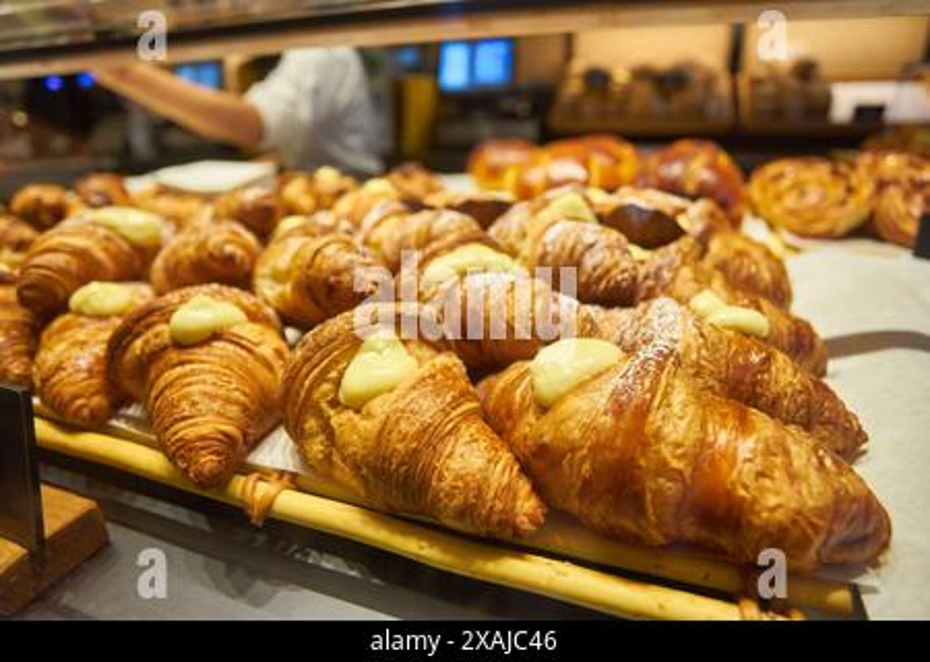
From the viewpoint of this photo, the pastry display tray @ column 470, row 555 is 0.41 m away.
In this image, the depth of the golden baked croissant @ column 678, row 460 is roughly 0.38 m.
The nearer to the camera, of the surface at column 497, row 348 and the braided pastry @ column 813, row 195, is the surface at column 497, row 348.
Of the pair the surface at column 895, row 547 and the surface at column 889, row 416, the one farther out is the surface at column 889, row 416.
The distance between the lens and the surface at column 377, row 321 is 0.45 m.
The 3D distance between the golden baked croissant @ column 678, row 460 and the braided pastry @ column 813, row 195 comes to 0.42 m.
From the pastry display tray @ column 470, row 555 to the surface at column 497, row 348 it is 0.11 m.
